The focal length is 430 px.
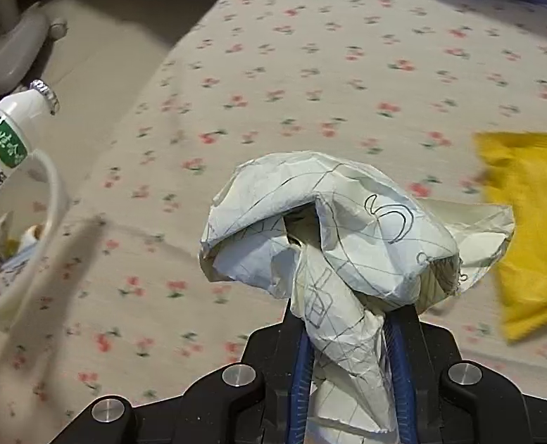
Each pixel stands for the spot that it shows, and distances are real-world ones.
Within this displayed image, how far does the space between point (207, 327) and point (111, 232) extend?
0.109 metres

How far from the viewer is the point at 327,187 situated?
100 millimetres

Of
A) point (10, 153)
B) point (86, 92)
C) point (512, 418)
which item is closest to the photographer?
point (512, 418)

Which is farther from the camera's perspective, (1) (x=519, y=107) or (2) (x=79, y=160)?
(2) (x=79, y=160)

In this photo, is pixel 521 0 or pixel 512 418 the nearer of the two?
pixel 512 418

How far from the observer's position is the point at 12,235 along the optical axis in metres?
0.461

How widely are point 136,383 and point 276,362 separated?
17.3cm

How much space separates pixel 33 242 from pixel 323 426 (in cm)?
40.4

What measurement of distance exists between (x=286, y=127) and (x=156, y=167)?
0.330 feet

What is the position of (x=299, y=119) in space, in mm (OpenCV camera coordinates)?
(17, -71, 296)

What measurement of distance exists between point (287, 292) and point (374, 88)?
0.229 m

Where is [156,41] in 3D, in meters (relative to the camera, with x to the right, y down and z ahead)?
(-0.298, -0.425, 0.967)

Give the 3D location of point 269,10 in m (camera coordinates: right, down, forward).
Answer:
(-0.010, -0.201, 0.382)

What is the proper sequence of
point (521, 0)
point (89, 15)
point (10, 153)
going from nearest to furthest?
point (10, 153), point (521, 0), point (89, 15)

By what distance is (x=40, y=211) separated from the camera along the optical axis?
1.559ft

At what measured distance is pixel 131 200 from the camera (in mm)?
304

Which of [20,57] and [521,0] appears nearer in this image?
[521,0]

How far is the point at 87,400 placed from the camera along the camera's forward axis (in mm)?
228

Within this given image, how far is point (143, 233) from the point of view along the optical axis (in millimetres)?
279

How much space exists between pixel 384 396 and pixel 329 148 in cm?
20.5

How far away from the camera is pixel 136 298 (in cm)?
25.5

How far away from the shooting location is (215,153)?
296 mm

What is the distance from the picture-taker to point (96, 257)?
0.286 m
